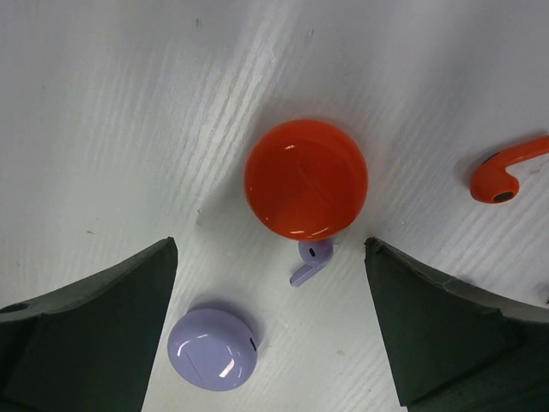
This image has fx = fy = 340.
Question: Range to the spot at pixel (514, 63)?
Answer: roughly 0.113 metres

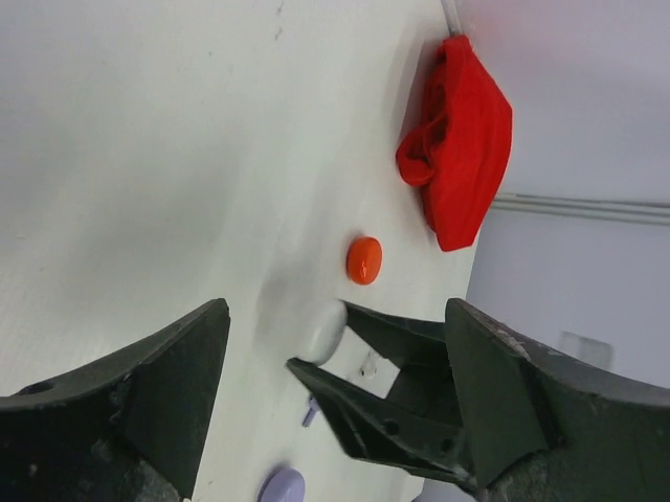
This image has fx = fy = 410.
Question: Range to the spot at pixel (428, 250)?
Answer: roughly 0.627 metres

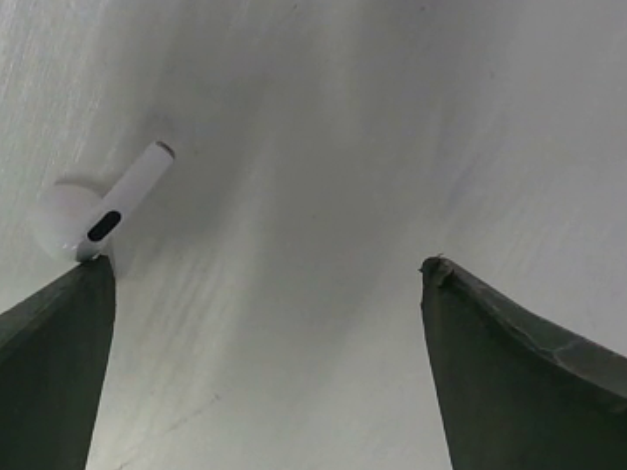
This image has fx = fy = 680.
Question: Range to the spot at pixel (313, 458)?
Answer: roughly 0.189 metres

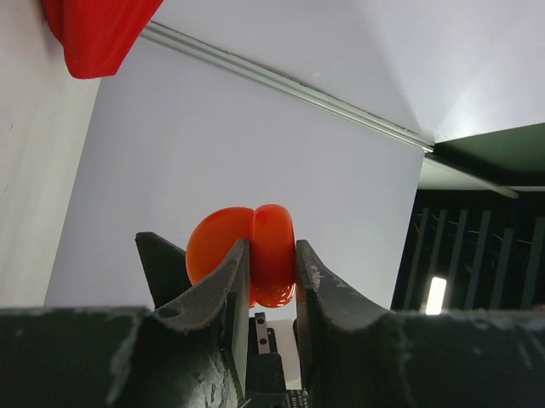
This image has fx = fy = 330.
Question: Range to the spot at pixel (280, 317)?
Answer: roughly 0.887 metres

